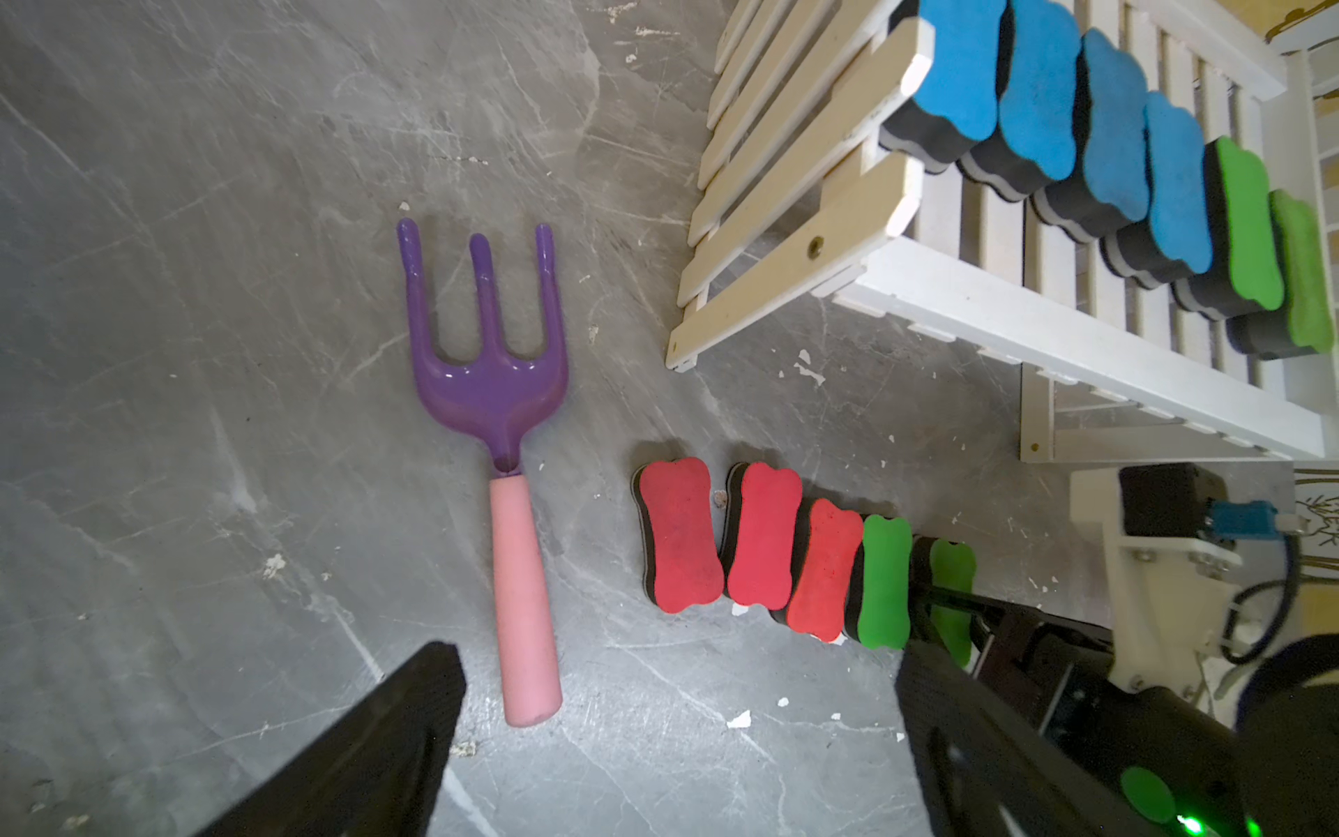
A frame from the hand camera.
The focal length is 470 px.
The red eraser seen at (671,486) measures 37 millimeters across.
